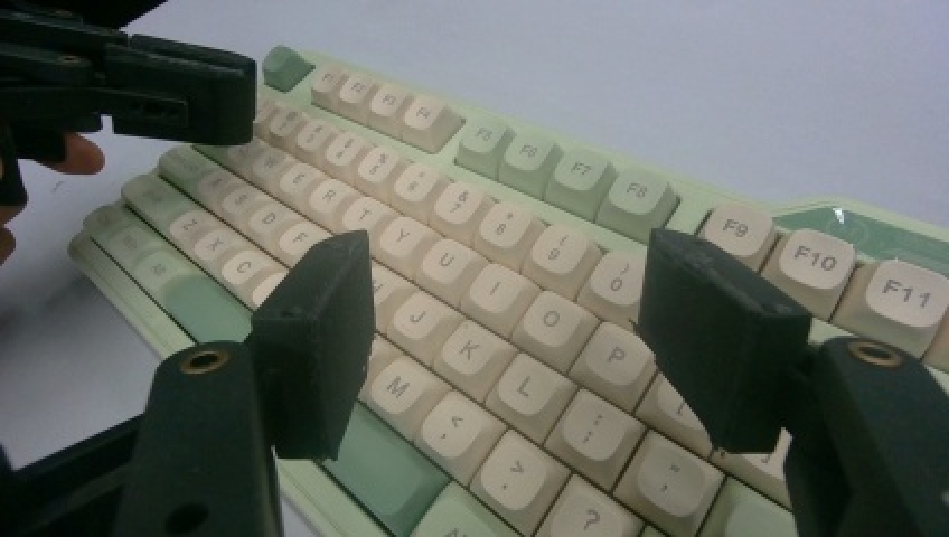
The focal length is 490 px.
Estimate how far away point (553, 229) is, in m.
0.142
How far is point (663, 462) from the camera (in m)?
0.106
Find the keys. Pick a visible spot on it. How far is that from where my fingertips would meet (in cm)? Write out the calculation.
Where the fingertips would meet: pixel (512, 296), depth ≈ 11.2 cm
Keys: pixel (527, 312), depth ≈ 13.3 cm
Ahead = object depth - fingertip depth = 13.3 - 11.2 = 2.1 cm
Right of the fingertips ≈ 0.6 cm
Down from the fingertips ≈ 0.5 cm
Straight-line distance = √(ahead² + right² + down²) = √(2.1² + 0.6² + 0.5²) = 2.2 cm
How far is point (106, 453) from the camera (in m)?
0.063
